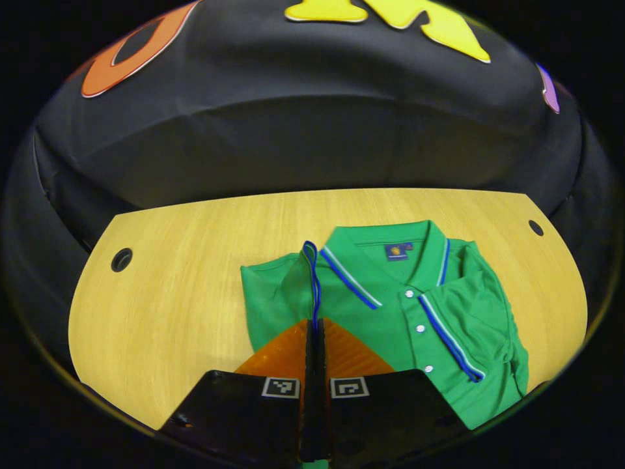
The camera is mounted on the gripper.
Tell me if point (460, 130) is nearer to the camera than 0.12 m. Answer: No.
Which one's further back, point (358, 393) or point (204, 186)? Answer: point (204, 186)
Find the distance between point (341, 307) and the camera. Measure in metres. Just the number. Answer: 0.201
